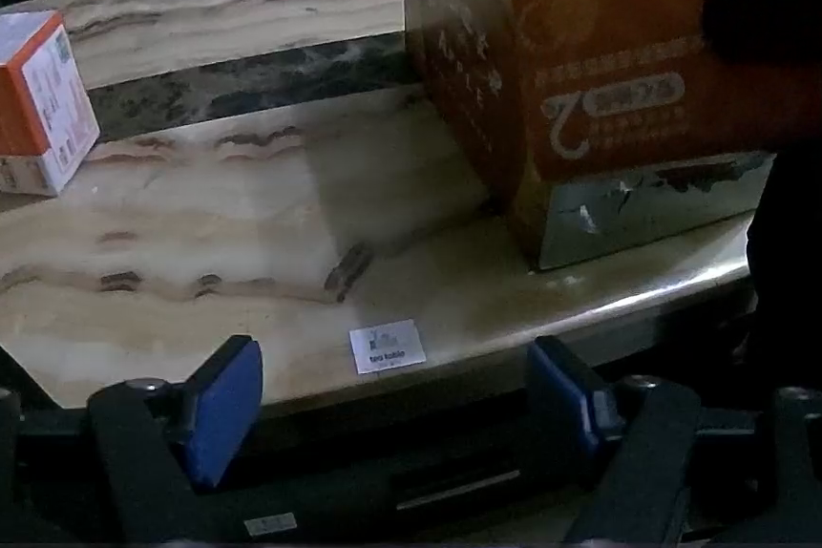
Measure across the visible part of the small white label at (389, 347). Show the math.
True size ~ 4.5 cm
Opposite edges: (352, 354), (421, 341)
Size in pixels = sqrt((421 - 352)**2 + (354 - 341)**2) = 70 px
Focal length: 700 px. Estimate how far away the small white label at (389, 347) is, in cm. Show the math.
Depth = focal length * true size / size in pixels = 700 * 4.5 / 70 = 45.0 cm
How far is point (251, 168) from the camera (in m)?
0.574
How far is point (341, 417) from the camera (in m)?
0.434
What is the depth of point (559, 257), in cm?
46.8
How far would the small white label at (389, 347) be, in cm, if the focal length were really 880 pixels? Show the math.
Depth = focal length * true size / size in pixels = 880 * 4.5 / 70 = 56.6 cm
